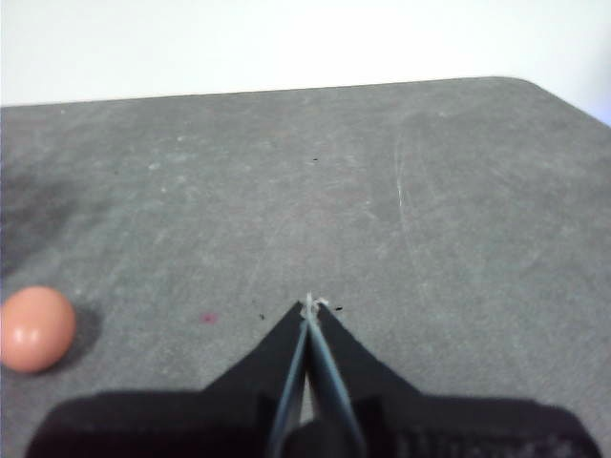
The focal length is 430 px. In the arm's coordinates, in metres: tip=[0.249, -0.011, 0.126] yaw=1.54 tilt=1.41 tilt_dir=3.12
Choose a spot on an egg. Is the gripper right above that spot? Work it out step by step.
Egg: pixel (35, 329)
Where the gripper would land: below the image
Gap right in the image ≈ -0.163 m
Gap up in the image ≈ 0.080 m
Image right, in the arm's axes = (cos(yaw), sin(yaw)) = (cos(1.54), sin(1.54)) = (0.031, 1.000)
Image up, in the arm's axes = (-sin(yaw), cos(yaw)) = (-1.000, 0.031)
Move = gap right × image right + gap up × image up = -0.163 × (0.031, 1.000) + 0.080 × (-1.000, 0.031) = (-0.085, -0.161) m
New position = tip + move = (0.249, -0.011) + (-0.085, -0.161) = (0.164, -0.172) m
Length of the move = √((-0.085)² + (-0.161)²) = 0.182 m
Lined up (within 0.02 m)? 0.182 ≥ 0.02, so no
